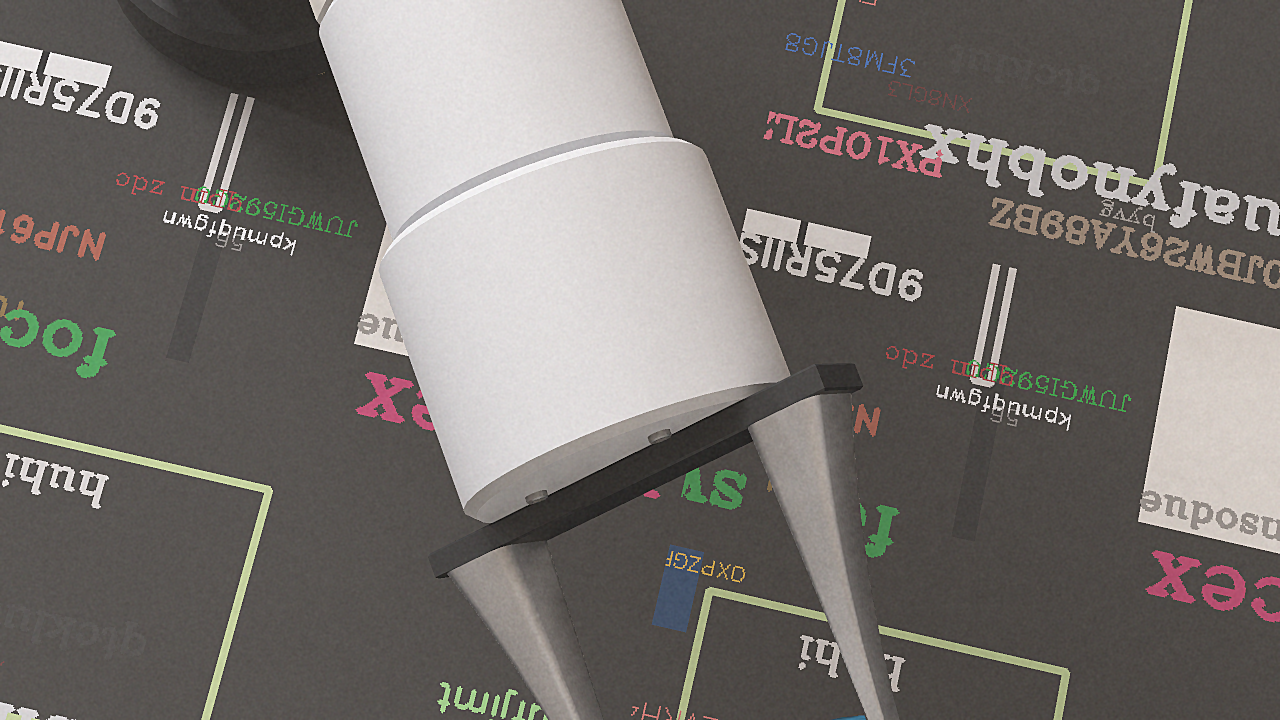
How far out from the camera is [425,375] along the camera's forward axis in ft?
2.072

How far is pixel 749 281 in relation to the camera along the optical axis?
2.084 feet

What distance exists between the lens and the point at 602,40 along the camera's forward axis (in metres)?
0.636

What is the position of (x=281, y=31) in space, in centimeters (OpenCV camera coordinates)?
(-11.9, -10.9, 98.5)

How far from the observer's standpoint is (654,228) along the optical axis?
61.7 cm

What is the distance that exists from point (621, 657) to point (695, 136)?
0.605ft

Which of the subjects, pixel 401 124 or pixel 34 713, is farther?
pixel 34 713

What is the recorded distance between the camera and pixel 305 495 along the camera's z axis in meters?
0.971

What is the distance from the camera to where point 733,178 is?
1012mm

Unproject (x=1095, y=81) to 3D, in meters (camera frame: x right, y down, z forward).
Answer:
(0.158, -0.097, 1.029)

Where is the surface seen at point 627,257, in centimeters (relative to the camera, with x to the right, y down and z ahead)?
(-0.3, -2.1, 61.2)

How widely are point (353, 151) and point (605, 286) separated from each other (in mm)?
415

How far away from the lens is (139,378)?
3.220 ft

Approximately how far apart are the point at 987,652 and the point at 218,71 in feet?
1.063

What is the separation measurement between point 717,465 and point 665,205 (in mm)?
366

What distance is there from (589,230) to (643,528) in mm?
369

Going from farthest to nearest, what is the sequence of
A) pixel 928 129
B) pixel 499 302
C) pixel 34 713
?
pixel 928 129, pixel 34 713, pixel 499 302

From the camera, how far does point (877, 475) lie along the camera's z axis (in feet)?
3.216

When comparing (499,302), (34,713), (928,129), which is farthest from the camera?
(928,129)

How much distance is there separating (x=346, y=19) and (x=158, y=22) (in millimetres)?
363

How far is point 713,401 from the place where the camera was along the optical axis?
0.610 metres

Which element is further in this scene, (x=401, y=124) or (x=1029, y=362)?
(x=1029, y=362)

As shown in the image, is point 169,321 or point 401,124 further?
point 169,321
